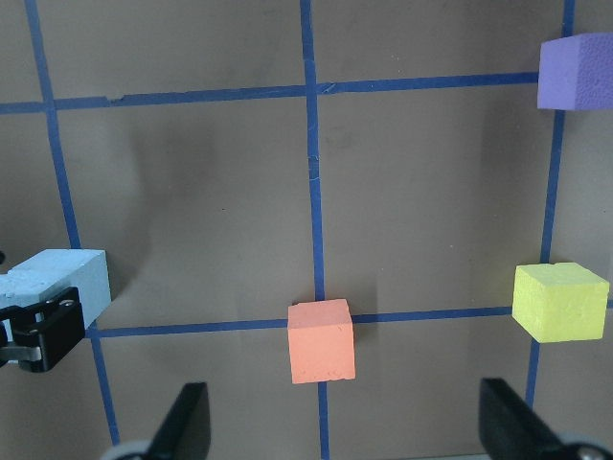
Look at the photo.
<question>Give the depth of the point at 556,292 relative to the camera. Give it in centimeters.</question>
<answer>Its depth is about 41.0 cm.</answer>
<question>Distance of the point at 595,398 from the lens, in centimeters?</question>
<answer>Somewhere near 51.4 cm.</answer>
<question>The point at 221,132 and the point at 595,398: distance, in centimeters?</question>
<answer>It's about 51.4 cm.</answer>
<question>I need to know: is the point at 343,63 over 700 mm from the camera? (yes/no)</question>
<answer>No.</answer>
